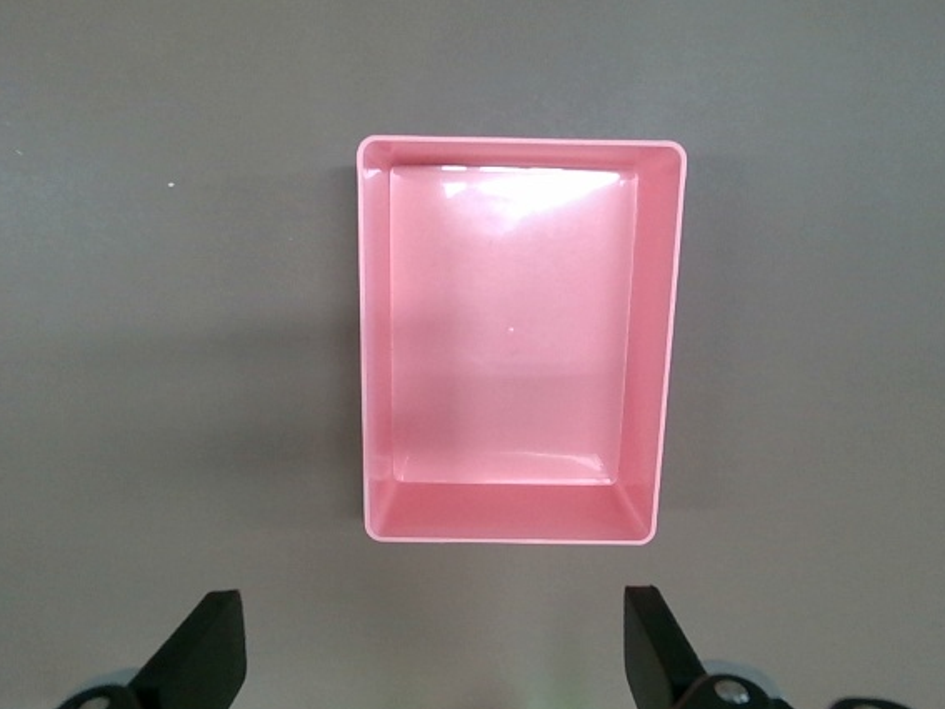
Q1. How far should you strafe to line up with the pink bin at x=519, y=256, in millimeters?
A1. Right by 53 millimeters

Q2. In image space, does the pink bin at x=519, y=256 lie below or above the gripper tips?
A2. Above

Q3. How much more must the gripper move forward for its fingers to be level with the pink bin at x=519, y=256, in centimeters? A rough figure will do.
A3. 43 centimeters

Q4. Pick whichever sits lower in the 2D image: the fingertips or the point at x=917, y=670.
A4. The point at x=917, y=670

